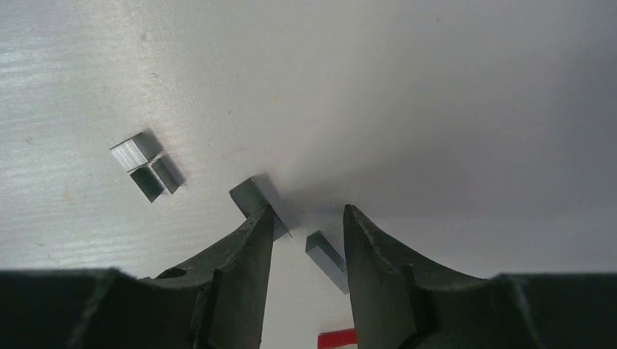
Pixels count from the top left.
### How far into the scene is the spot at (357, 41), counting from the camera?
About 118 millimetres.

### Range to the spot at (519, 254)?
About 160 millimetres.

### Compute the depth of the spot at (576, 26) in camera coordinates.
About 113 millimetres.

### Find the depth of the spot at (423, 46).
About 118 millimetres.

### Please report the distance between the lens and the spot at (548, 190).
About 143 millimetres.

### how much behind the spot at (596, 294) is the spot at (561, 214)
About 116 millimetres.

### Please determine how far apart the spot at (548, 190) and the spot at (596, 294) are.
About 136 millimetres.

